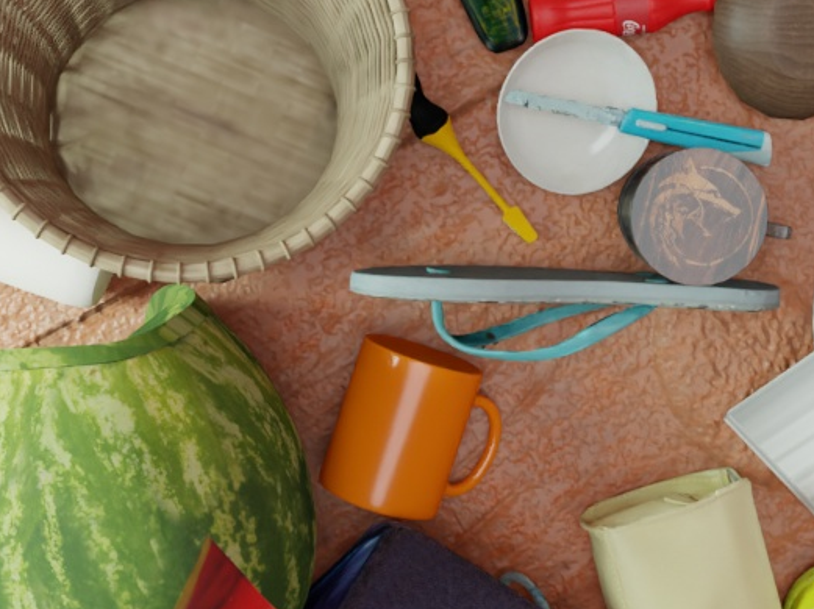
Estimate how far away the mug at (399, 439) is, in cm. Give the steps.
Edges: (443, 351), (390, 518)
True size across the line of sight ≈ 11.1 cm
Apparent size = √((443 − 390)² + (518 − 351)²) = 175 px
Focal length ≈ 1430 px
Depth = focal length × true size ÷ apparent size = 1430 × 11.1 ÷ 175 = 90.7 cm
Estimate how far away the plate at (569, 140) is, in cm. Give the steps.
Edges: (578, 29), (578, 195)
True size across the line of sight ≈ 10.4 cm
Apparent size = 195 − 29 = 166 px
Depth = focal length × true size ÷ apparent size = 1430 × 10.4 ÷ 166 = 89.6 cm
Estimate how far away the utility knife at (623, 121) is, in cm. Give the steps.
Edges: (507, 91), (771, 151)
True size across the line of sight ≈ 16.9 cm
Apparent size = √((771 − 507)² + (151 − 91)²) = 271 px
Depth = focal length × true size ÷ apparent size = 1430 × 16.9 ÷ 271 = 89.2 cm
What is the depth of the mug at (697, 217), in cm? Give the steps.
Edges: (618, 217), (768, 217)
True size across the line of sight ≈ 9.2 cm
Apparent size = 768 − 618 = 150 px
Depth = focal length × true size ÷ apparent size = 1430 × 9.2 ÷ 150 = 87.7 cm
